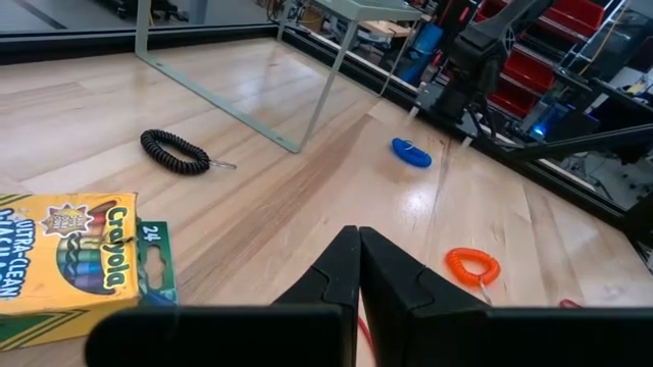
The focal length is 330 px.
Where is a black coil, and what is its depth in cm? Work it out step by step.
Location: (191, 168)
Endpoints: (141, 135), (206, 170)
Size in the image = √((206 − 141)² + (170 − 135)²) = 74 px
Actual size ≈ 5.9 cm
Distance from the camera = focal length × actual size ÷ size in the image = 330 × 5.9 ÷ 74 = 26.3 cm
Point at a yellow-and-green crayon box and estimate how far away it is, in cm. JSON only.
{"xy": [68, 264], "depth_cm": 15.4}
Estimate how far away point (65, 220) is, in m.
0.17
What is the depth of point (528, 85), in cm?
351.8
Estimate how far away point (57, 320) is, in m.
0.14
